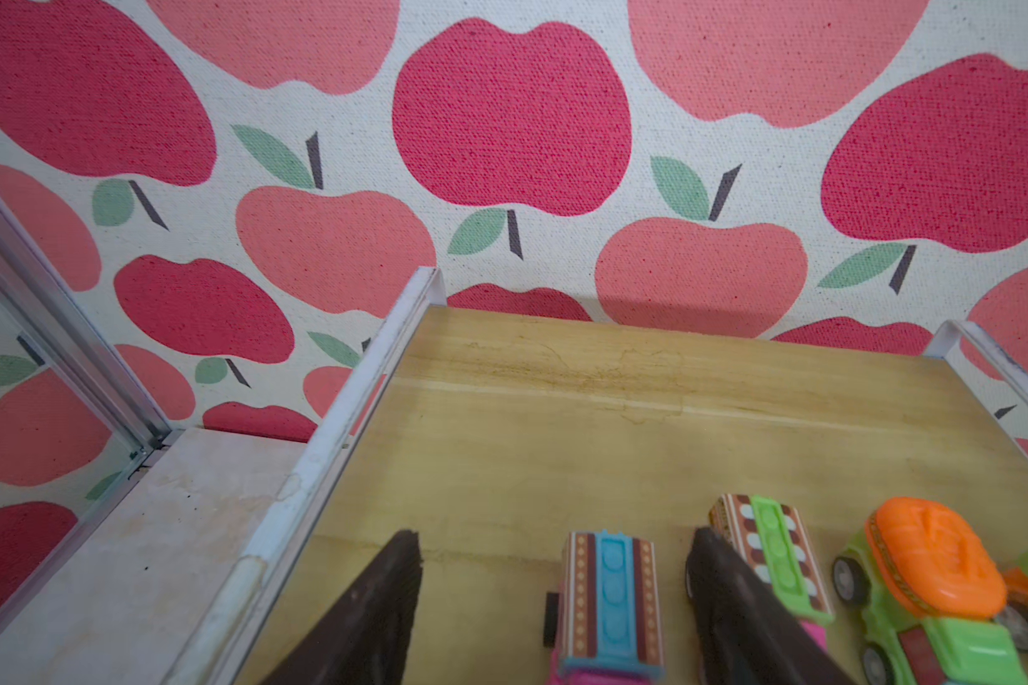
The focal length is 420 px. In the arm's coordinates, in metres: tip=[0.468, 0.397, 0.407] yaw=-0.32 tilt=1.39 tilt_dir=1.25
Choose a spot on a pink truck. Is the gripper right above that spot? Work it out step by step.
Pink truck: pixel (608, 602)
Spot straight below the gripper: (546, 640)
Error right in the picture ≈ 0.015 m
Error up in the picture ≈ -0.001 m
Picture right, in the arm's axes = (cos(yaw), sin(yaw)) = (cos(-0.32), sin(-0.32)) = (0.949, -0.315)
Picture up, in the arm's axes = (-sin(yaw), cos(yaw)) = (0.315, 0.949)
Move = error right × picture right + error up × picture up = 0.015 × (0.949, -0.315) + (-0.001) × (0.315, 0.949) = (0.014, -0.006) m
New position = tip + move = (0.468, 0.397) + (0.014, -0.006) = (0.482, 0.391) m
Distance to move = √(0.014² + (-0.006)²) = 0.015 m
Lined up (within 0.02 m)? 0.015 < 0.02, so yes
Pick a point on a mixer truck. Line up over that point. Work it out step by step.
Mixer truck: pixel (934, 577)
Spot straight below the gripper: (546, 640)
Error right in the picture ≈ 0.106 m
Error up in the picture ≈ 0.005 m
Picture right, in the arm's axes = (cos(yaw), sin(yaw)) = (cos(-0.32), sin(-0.32)) = (0.949, -0.315)
Picture up, in the arm's axes = (-sin(yaw), cos(yaw)) = (0.315, 0.949)
Move = error right × picture right + error up × picture up = 0.106 × (0.949, -0.315) + 0.005 × (0.315, 0.949) = (0.102, -0.029) m
New position = tip + move = (0.468, 0.397) + (0.102, -0.029) = (0.570, 0.368) m
Distance to move = √(0.102² + (-0.029)²) = 0.106 m
Lined up before moving (within 0.02 m)? 0.106 ≥ 0.02, so no
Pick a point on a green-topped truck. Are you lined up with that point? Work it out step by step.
Green-topped truck: pixel (780, 557)
Spot straight below the gripper: (546, 640)
Error right in the picture ≈ 0.065 m
Error up in the picture ≈ 0.009 m
Picture right, in the arm's axes = (cos(yaw), sin(yaw)) = (cos(-0.32), sin(-0.32)) = (0.949, -0.315)
Picture up, in the arm's axes = (-sin(yaw), cos(yaw)) = (0.315, 0.949)
Move = error right × picture right + error up × picture up = 0.065 × (0.949, -0.315) + 0.009 × (0.315, 0.949) = (0.065, -0.012) m
New position = tip + move = (0.468, 0.397) + (0.065, -0.012) = (0.533, 0.385) m
Distance to move = √(0.065² + (-0.012)²) = 0.066 m
Lined up (within 0.02 m)? 0.066 ≥ 0.02, so no
